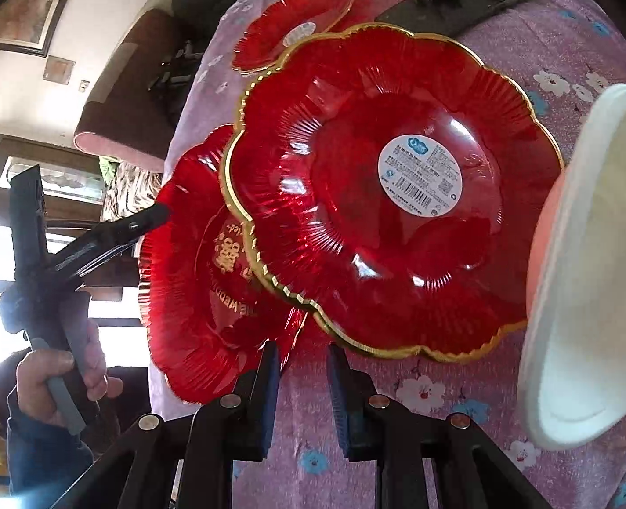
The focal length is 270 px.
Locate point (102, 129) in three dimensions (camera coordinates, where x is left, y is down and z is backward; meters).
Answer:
(0.871, -0.560, -0.788)

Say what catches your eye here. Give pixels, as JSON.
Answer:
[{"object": "white bowl", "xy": [590, 261]}, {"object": "round white label", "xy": [392, 195]}]

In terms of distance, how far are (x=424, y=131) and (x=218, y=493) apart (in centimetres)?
19.3

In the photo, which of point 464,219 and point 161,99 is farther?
point 161,99

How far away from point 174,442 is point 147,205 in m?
1.817

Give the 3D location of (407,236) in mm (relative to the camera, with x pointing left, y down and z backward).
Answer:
(-54, -11, -146)

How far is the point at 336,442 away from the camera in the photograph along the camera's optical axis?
142 millimetres

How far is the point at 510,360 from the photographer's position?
10.1 centimetres

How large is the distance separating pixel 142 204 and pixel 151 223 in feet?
5.556

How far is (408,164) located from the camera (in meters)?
0.151

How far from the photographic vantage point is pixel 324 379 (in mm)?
157

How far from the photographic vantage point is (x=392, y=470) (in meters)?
0.046

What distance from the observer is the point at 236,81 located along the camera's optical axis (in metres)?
0.271

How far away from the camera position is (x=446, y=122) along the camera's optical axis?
0.141 m

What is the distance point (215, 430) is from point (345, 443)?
0.037 m

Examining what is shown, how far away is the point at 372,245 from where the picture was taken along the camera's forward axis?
0.154 metres

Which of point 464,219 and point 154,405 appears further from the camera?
point 154,405

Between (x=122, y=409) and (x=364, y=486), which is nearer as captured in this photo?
(x=364, y=486)
